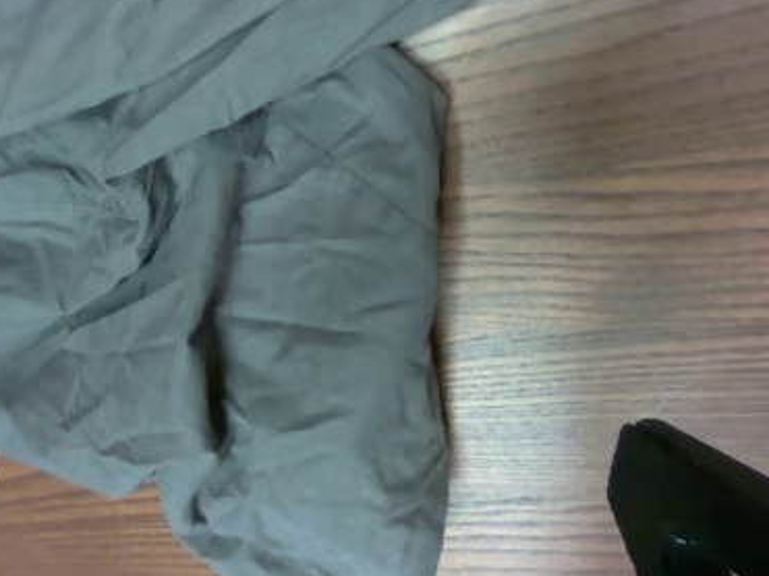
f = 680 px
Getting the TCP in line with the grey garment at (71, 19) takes 10.1 cm to the left and 2.4 cm up.
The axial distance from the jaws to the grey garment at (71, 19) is 22.8 cm.
